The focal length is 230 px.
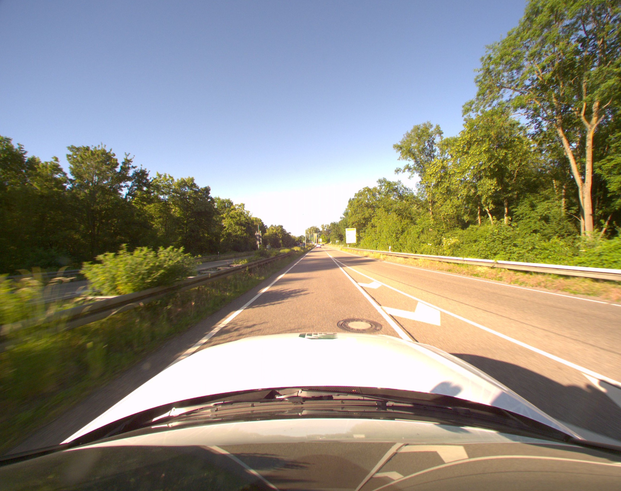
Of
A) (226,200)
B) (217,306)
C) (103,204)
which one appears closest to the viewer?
(217,306)

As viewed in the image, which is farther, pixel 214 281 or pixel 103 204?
pixel 103 204

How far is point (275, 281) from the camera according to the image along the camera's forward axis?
10.1 meters

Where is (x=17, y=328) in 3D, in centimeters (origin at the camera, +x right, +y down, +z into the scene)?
(-305, 85, 238)

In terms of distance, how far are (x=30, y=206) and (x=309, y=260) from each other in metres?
24.6

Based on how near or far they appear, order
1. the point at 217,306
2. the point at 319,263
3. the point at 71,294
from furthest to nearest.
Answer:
the point at 319,263 → the point at 71,294 → the point at 217,306

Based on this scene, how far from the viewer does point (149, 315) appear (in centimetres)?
457

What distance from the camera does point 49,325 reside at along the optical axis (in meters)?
2.55

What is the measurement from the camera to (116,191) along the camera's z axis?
27845 mm

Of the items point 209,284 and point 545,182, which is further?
point 545,182

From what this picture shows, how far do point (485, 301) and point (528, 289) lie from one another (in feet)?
9.74

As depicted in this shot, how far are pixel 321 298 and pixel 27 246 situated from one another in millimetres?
29210

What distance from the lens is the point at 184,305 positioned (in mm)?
5471

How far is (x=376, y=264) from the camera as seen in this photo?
1755cm

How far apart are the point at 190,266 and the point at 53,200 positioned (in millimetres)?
32514

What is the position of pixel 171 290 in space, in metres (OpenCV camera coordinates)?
(-3.40, 1.08, 5.51)

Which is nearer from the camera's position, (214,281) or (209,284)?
(209,284)

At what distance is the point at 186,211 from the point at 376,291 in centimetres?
3604

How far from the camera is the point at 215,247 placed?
41.7 meters

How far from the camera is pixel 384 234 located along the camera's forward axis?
30444mm

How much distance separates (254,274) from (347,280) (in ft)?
13.2

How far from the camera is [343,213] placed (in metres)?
72.1

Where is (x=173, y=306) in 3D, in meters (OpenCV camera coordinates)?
(-3.07, 1.34, 5.06)
